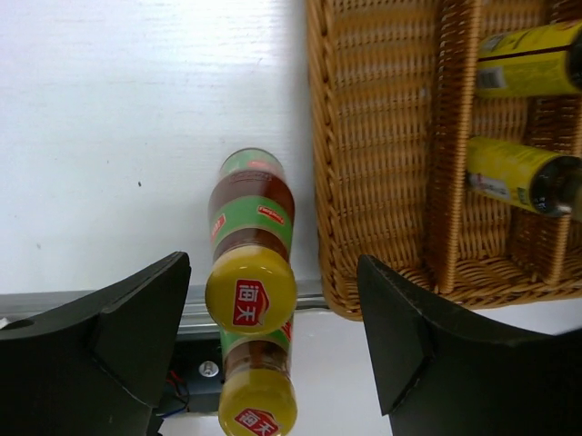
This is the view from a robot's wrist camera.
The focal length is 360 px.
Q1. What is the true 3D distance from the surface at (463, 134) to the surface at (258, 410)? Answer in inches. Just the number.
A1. 8.5

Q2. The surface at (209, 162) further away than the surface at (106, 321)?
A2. yes

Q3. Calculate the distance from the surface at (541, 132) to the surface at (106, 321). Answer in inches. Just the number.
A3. 13.1

